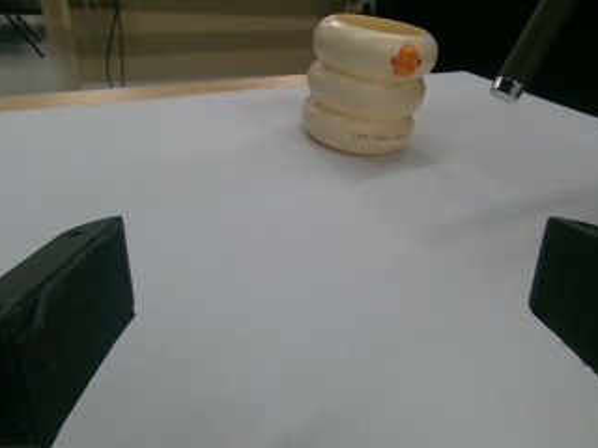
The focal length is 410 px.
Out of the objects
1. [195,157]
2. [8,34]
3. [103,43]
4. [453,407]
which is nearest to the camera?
[453,407]

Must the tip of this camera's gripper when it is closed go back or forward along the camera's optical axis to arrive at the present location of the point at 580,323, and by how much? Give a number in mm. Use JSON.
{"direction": "back", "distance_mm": 28}

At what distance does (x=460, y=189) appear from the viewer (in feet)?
1.10

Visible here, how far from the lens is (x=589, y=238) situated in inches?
3.20

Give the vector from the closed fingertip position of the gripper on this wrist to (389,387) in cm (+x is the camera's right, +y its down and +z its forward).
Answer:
(3.2, 6.7, 6.1)

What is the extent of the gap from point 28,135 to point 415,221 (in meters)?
0.30

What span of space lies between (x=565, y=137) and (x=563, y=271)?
0.48m

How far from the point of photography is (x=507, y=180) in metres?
0.36

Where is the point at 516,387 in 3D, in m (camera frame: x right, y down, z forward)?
(0.097, 0.073, 0.182)

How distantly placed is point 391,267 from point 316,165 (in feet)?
0.42

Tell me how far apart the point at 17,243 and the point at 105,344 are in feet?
0.55

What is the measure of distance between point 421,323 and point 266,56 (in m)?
1.64

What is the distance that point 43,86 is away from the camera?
7.191 feet

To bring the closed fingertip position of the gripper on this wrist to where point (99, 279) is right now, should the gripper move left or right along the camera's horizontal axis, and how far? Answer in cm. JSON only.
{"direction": "left", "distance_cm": 4.6}

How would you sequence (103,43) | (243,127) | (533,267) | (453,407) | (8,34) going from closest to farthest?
1. (453,407)
2. (533,267)
3. (243,127)
4. (103,43)
5. (8,34)

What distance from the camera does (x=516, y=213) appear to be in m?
0.31

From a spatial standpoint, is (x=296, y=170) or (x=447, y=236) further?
(x=296, y=170)

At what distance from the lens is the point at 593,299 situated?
81 mm

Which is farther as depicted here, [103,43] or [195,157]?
[103,43]

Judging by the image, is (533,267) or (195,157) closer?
(533,267)

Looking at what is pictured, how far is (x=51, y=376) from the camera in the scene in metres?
0.06

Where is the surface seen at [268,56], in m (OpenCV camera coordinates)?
(-0.128, -0.686, 1.659)

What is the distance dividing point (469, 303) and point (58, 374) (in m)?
0.21

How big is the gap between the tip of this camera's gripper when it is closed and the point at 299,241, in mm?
135

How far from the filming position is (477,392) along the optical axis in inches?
6.95

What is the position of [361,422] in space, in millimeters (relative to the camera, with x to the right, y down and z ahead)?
(24, 77, 157)

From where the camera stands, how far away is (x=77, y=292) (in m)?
0.07
